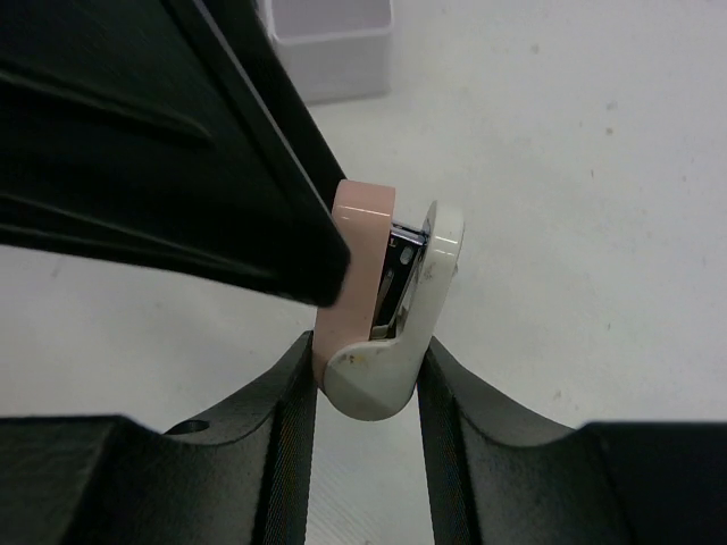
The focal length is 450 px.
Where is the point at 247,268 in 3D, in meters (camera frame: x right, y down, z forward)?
(-0.022, -0.002, 0.080)

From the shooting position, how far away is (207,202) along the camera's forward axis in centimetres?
7.5

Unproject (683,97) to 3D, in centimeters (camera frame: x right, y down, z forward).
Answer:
(27.5, -16.1, 39.0)

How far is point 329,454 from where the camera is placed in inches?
11.96

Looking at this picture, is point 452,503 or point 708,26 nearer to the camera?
point 452,503

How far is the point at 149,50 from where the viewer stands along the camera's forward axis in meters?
0.066

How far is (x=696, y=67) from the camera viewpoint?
0.400 metres

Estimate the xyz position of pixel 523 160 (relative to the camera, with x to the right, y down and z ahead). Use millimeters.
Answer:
(127, -100, 376)

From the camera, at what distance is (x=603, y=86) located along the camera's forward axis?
0.398 meters

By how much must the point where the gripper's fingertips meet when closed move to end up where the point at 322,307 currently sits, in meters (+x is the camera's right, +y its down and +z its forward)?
(-0.008, -0.012, -0.062)

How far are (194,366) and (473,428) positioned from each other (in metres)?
0.303

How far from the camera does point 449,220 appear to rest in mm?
109

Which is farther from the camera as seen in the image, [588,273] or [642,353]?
[588,273]

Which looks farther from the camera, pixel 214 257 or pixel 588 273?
pixel 588 273

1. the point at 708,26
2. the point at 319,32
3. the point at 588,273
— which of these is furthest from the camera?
the point at 708,26

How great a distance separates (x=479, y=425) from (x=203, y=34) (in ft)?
0.240

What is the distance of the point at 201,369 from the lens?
329 mm

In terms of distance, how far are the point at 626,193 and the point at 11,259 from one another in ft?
1.679

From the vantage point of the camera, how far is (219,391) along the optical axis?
0.323 m

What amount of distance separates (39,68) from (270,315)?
0.932 ft

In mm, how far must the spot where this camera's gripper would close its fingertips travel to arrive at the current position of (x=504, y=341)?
202

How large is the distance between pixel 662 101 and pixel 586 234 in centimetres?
15.5

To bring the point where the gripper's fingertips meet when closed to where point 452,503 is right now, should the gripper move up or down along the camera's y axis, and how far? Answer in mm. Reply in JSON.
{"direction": "down", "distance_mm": 23}

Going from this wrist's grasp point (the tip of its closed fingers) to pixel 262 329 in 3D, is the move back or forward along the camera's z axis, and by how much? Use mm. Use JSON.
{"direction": "forward", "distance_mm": 187}

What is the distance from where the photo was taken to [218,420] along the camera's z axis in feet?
0.251

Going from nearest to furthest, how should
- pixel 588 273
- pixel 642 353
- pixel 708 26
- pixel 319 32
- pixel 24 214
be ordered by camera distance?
pixel 24 214
pixel 642 353
pixel 588 273
pixel 319 32
pixel 708 26

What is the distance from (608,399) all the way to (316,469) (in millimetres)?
206
